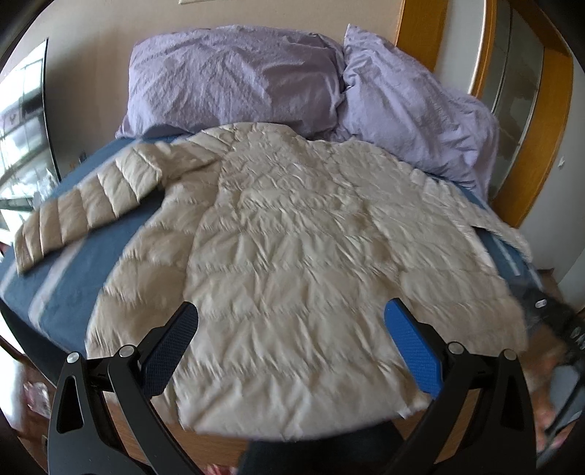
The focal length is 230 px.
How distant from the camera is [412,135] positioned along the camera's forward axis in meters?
0.482

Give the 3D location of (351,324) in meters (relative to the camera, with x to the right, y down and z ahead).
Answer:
(0.046, 0.067, 0.163)

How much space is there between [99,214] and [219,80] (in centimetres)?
38.9

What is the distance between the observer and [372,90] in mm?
453

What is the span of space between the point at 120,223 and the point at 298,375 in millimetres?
272

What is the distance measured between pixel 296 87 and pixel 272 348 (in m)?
0.535

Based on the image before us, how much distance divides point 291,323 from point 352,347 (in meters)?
0.049

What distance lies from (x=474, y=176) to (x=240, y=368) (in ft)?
2.662

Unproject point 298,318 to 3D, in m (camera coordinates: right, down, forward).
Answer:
(0.004, 0.061, 0.163)

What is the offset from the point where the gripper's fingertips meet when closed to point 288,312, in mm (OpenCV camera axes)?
(-3, 22, 35)

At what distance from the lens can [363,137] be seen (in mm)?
526

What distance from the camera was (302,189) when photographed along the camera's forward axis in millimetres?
293

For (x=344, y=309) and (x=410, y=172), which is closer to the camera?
(x=344, y=309)

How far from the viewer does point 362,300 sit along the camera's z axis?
7.09 inches

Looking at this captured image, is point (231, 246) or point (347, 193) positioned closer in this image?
point (231, 246)

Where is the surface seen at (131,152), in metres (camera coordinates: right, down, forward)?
(-0.277, -0.148, 0.296)

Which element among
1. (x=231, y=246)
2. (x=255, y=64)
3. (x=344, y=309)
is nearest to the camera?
(x=344, y=309)

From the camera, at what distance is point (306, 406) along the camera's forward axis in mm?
117

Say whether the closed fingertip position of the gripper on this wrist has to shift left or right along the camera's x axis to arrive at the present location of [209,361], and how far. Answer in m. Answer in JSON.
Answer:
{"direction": "left", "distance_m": 0.058}

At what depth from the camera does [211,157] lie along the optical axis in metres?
0.339

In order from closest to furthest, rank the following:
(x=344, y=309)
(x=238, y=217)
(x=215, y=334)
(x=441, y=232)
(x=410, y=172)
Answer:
(x=215, y=334), (x=344, y=309), (x=238, y=217), (x=441, y=232), (x=410, y=172)

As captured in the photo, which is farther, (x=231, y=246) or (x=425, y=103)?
(x=425, y=103)

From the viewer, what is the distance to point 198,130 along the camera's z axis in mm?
456

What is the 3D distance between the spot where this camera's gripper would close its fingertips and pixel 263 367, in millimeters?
57

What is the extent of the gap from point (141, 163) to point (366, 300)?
0.339 metres

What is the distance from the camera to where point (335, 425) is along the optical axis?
0.365ft

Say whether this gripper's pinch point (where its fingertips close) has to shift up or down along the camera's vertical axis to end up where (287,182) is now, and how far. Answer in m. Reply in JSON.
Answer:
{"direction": "up", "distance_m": 0.111}
